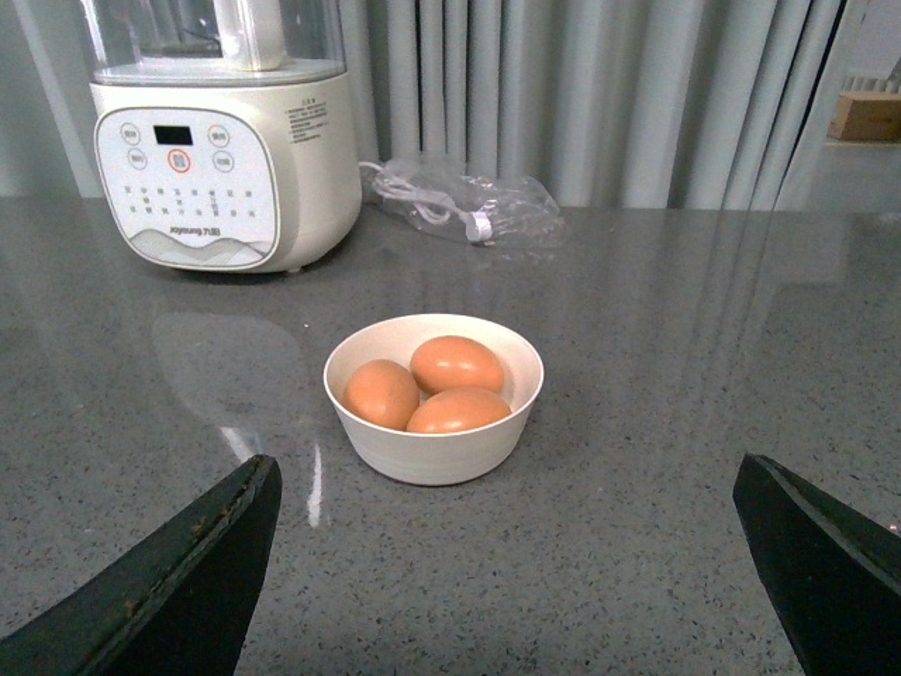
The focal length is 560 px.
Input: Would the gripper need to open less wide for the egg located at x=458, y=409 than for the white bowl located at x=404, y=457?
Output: Yes
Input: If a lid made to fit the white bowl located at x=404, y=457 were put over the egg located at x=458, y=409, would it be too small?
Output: No
